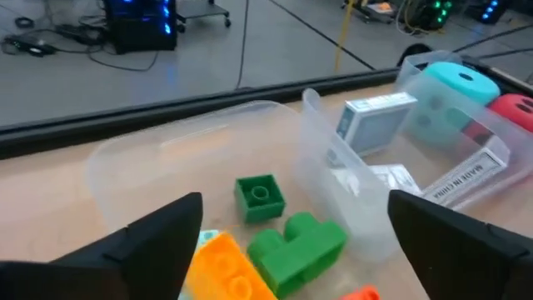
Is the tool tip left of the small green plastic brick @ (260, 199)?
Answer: No.
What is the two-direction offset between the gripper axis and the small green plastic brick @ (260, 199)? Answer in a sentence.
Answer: The in-plane displacement from the gripper axis to the small green plastic brick @ (260, 199) amounts to 17 mm left and 50 mm down.
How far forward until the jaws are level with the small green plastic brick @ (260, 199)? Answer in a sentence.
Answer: For the fingertips to be even with the small green plastic brick @ (260, 199), the arm must advance 88 mm.
